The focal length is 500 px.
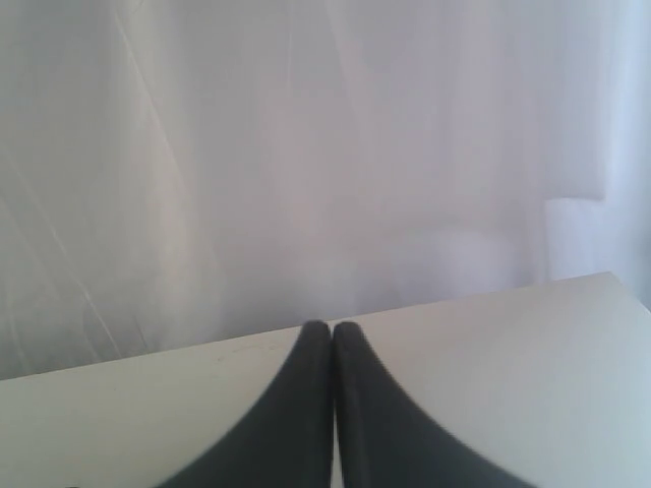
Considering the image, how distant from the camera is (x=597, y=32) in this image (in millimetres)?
596

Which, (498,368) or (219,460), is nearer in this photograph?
(219,460)

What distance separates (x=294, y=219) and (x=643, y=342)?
0.43 metres

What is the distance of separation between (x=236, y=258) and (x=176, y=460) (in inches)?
10.52

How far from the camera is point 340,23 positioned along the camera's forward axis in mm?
579

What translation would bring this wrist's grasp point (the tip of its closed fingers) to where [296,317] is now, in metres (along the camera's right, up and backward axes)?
(-0.041, -0.110, -0.624)

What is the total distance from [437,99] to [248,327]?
1.377ft

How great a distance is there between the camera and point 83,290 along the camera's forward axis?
71.4 centimetres

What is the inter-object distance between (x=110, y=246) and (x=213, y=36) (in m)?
0.32

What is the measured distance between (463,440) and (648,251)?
43.5 centimetres

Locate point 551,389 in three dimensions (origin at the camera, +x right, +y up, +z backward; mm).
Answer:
(232, -171, -516)

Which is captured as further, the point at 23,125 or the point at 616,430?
the point at 23,125

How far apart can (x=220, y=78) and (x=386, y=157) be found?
0.23 metres

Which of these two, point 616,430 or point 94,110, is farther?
point 94,110

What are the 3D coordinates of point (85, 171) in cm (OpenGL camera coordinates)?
(-30.3, 6.5, -64.2)

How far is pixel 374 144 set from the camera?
2.109 feet

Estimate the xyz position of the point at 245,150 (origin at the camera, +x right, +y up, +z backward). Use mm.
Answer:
(-100, 91, -638)

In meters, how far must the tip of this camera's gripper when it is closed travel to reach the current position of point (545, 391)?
0.48

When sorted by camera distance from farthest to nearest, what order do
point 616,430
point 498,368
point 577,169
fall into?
point 577,169 > point 498,368 > point 616,430

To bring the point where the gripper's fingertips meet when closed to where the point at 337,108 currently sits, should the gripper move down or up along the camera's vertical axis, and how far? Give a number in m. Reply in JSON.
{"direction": "up", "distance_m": 0.173}

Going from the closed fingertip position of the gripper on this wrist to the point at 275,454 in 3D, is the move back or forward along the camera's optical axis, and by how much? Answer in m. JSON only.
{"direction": "back", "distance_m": 0.055}

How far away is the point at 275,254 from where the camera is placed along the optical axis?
2.306 ft

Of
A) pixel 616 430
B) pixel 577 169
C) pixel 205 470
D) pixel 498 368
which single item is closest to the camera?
pixel 205 470

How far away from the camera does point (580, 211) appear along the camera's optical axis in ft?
2.28

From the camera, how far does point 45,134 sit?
620 millimetres

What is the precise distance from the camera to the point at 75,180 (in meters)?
0.65

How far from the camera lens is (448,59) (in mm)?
602
